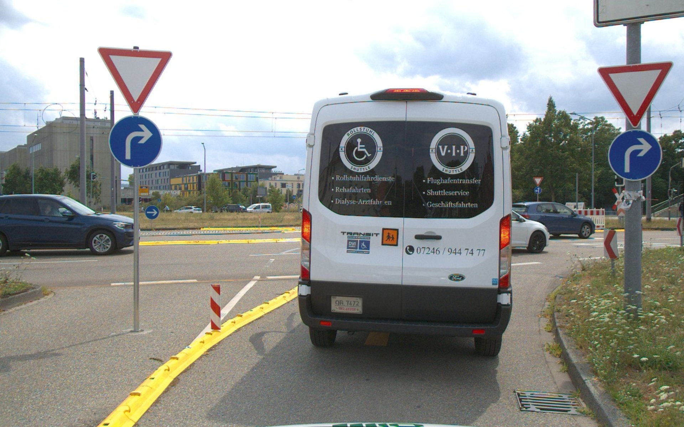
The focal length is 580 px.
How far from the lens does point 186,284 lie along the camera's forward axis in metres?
10.6

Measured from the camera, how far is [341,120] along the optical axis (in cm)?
523

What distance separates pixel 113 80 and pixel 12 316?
131 inches

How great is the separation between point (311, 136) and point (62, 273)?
9250 mm

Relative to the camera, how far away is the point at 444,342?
6.44m

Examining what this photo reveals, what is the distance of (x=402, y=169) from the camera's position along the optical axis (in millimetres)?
5156

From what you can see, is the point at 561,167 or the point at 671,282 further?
the point at 561,167

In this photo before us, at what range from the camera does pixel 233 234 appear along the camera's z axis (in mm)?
23893

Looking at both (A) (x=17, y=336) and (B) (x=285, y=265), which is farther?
(B) (x=285, y=265)

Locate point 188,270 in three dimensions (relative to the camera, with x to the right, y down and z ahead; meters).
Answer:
(-3.49, 1.27, 12.58)

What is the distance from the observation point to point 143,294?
9.51 meters

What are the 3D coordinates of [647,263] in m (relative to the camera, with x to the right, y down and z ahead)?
(6.06, 1.04, 11.64)

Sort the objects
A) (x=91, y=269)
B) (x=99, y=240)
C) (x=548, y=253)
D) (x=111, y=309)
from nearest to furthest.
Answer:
(x=111, y=309) → (x=91, y=269) → (x=99, y=240) → (x=548, y=253)

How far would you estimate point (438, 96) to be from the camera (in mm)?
5094

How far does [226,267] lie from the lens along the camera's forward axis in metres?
13.3

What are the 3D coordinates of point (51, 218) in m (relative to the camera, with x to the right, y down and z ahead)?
(-7.87, 0.22, 15.26)

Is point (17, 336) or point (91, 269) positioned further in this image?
point (91, 269)

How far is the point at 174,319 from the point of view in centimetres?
736

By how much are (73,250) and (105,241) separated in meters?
0.81

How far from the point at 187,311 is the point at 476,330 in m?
4.45

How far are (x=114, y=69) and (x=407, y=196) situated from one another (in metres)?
3.88

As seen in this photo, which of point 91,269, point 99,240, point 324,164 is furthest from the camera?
point 99,240

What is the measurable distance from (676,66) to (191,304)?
23.4 ft
